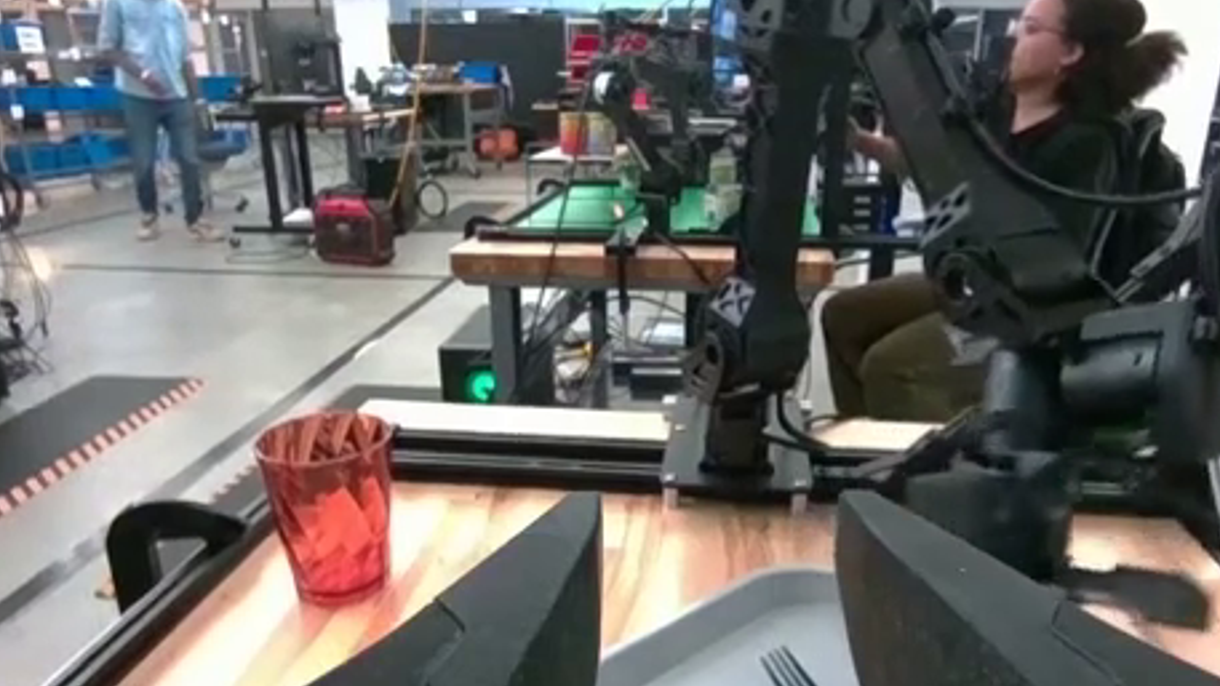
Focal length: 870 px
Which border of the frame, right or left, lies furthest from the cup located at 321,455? Right.
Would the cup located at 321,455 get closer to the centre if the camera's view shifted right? No.
